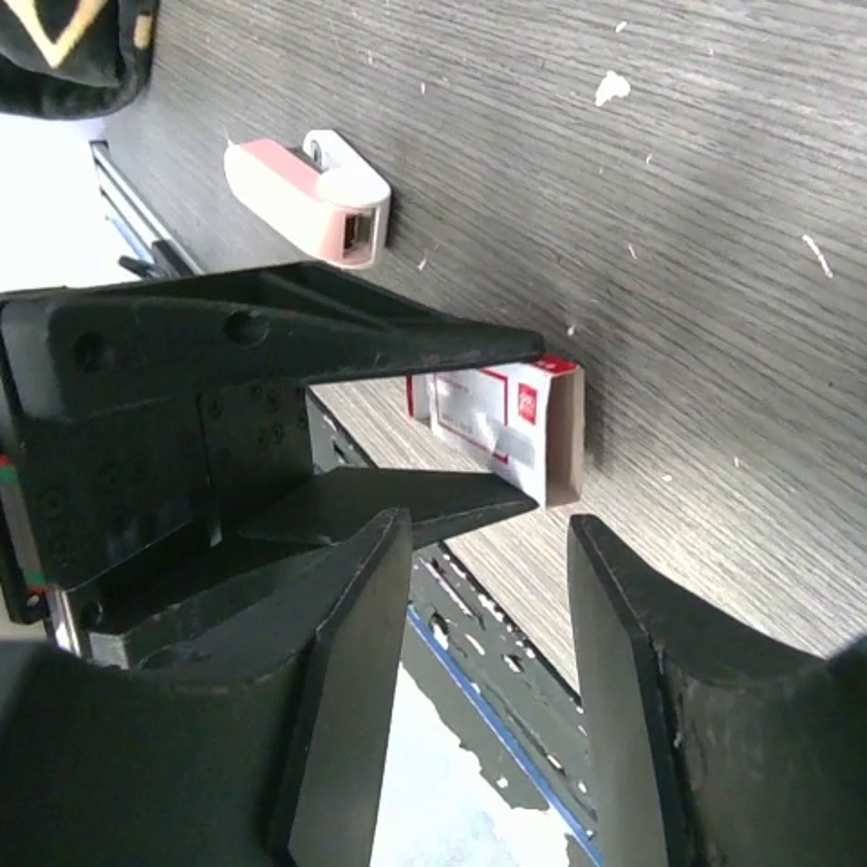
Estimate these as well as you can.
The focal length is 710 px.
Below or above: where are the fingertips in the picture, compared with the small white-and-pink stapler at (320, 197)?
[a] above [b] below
[b] below
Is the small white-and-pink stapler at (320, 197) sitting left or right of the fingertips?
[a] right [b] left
[b] left
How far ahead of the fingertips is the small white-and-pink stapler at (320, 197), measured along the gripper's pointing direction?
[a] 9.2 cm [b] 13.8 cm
[b] 13.8 cm
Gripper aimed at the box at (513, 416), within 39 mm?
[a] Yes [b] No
[a] Yes
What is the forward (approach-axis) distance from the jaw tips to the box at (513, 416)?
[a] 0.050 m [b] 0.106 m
[a] 0.050 m
